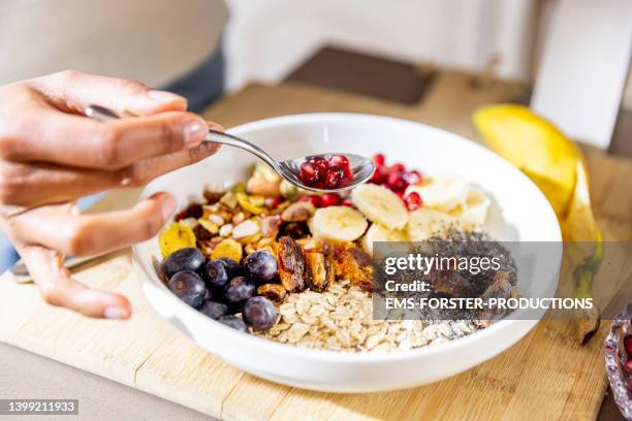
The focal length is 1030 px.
What's the z-distance of the banana peel from the camera? Answer in a sentence. I'd say 57.6 centimetres.
How far from the camera would you say the metal spoon @ (281, 167) is? Tell me briefly. 52.7 centimetres, roughly.
In this photo, does the breakfast bowl with fruit @ (322, 250) lie less than 30 centimetres from the point the shot was taken from? Answer yes or no. no
In this picture, how far from the camera is the banana slice @ (442, 192)? Tell me briefly. About 55.1 centimetres.
Distance from the metal spoon @ (281, 167) to the banana slice @ (442, 192)? Tell me briefly. About 8.9 centimetres apart.
For the log: distance between the banana peel @ (556, 185) and the breakfast bowl with fruit @ (322, 250)? Answer in a sentence. The distance is about 14.8 centimetres.
